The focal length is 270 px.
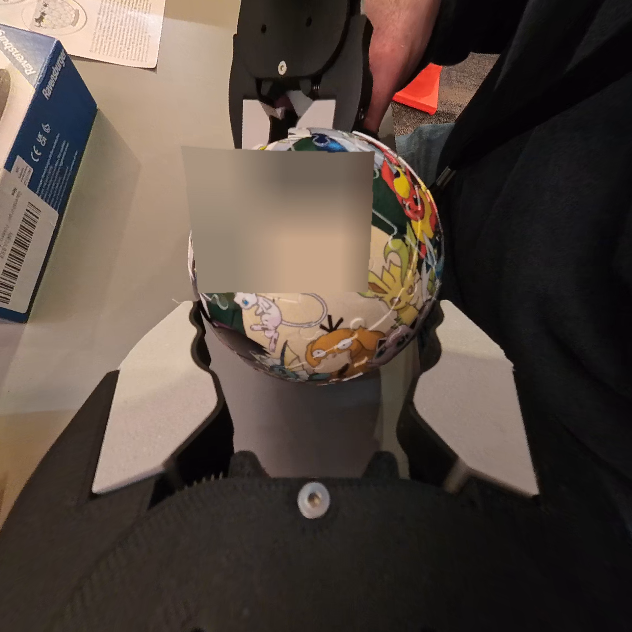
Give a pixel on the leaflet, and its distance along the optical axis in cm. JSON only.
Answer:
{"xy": [113, 31], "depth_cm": 24.9}

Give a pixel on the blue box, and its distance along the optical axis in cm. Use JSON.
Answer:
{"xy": [38, 163], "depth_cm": 17.5}

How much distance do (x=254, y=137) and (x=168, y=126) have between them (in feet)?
0.400

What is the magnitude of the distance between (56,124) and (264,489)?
0.278 meters

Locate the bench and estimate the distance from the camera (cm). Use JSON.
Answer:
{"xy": [143, 212], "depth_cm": 21.2}

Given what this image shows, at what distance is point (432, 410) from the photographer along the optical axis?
69 millimetres

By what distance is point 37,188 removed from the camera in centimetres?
17.7

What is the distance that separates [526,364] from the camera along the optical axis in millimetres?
185

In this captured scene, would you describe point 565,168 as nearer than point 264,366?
No

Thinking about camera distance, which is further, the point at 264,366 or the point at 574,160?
the point at 574,160

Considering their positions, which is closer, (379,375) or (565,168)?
(565,168)

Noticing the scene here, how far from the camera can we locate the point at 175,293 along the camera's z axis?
0.200 m

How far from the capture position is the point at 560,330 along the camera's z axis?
6.25 inches

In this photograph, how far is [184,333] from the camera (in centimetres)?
9.7

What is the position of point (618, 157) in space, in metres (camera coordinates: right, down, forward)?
(0.148, -0.078, 0.130)

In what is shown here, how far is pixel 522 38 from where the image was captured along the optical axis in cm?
14.2

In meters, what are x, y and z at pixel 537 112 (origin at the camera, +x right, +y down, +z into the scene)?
(0.127, -0.117, 0.152)

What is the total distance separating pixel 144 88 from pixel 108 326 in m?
0.220

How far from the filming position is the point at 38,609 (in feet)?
0.132

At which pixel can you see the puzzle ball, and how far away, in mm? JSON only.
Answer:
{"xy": [393, 307], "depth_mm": 97}

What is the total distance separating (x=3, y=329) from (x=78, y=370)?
0.181 feet
